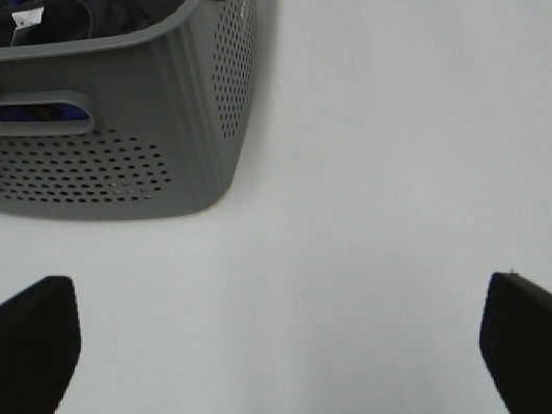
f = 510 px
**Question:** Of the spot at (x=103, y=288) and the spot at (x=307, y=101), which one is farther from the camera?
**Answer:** spot at (x=307, y=101)

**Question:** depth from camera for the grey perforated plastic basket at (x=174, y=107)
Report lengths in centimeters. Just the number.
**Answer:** 32.5

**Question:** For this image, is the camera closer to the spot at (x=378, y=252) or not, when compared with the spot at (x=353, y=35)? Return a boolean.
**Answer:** True

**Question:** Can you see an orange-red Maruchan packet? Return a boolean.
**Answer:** False

